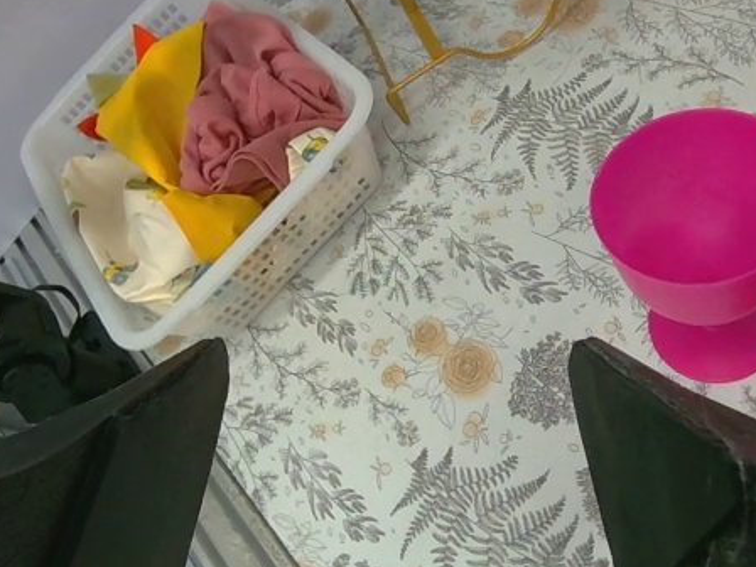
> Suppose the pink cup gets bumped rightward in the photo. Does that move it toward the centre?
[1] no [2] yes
[1] no
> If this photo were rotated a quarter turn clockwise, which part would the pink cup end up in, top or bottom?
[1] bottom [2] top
[1] bottom
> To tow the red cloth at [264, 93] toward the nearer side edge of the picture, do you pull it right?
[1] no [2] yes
[1] no
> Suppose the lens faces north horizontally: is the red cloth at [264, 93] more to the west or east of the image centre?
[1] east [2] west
[2] west
